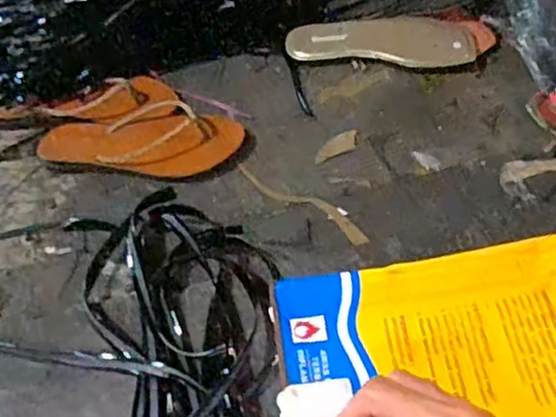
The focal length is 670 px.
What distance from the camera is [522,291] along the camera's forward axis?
400 millimetres

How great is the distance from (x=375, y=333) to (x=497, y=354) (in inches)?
2.86

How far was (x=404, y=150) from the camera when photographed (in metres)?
0.826

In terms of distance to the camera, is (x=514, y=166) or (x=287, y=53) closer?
(x=514, y=166)

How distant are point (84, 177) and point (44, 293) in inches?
6.46

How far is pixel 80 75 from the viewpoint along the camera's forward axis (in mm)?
917

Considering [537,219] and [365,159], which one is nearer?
[537,219]

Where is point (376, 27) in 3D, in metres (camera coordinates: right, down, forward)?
(0.137, -0.253, 0.912)

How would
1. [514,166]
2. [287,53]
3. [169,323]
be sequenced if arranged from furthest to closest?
[287,53] > [514,166] > [169,323]

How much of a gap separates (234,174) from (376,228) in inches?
7.61

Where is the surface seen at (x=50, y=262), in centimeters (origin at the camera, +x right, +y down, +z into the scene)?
(-24.2, 5.7, 75.0)

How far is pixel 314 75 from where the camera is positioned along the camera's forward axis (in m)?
0.922

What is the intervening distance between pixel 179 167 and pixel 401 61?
1.106ft

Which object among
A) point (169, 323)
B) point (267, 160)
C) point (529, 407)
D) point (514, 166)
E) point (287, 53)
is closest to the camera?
point (529, 407)

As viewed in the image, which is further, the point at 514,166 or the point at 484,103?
the point at 484,103

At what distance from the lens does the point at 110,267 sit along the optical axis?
720 millimetres

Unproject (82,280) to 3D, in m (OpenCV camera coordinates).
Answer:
(-0.200, 0.073, 0.719)

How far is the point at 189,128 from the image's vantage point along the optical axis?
813mm

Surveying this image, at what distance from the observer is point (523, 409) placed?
0.364 meters

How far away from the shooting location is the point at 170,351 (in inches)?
25.27

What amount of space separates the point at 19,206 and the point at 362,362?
21.77 inches

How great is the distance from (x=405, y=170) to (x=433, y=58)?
0.644 feet

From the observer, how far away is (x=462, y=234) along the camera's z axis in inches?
27.74
